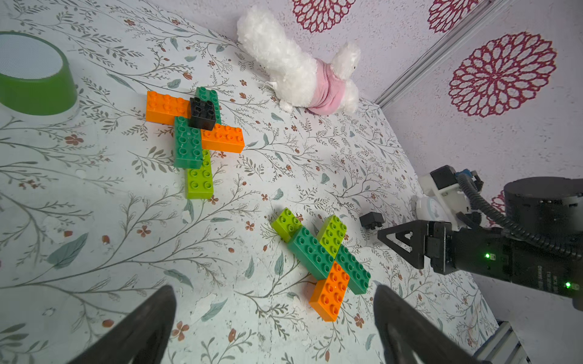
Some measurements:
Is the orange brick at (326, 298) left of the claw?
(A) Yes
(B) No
B
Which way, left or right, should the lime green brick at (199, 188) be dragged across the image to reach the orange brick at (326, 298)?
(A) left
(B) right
B
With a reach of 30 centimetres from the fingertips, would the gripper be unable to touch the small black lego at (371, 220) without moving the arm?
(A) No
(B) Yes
B
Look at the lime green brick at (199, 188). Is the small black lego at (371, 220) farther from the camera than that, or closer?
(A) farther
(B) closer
A
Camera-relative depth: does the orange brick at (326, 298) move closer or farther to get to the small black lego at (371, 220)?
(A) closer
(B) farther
B
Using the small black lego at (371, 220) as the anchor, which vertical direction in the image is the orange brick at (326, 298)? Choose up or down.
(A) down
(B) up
A
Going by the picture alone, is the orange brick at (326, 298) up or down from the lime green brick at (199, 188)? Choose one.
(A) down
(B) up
A
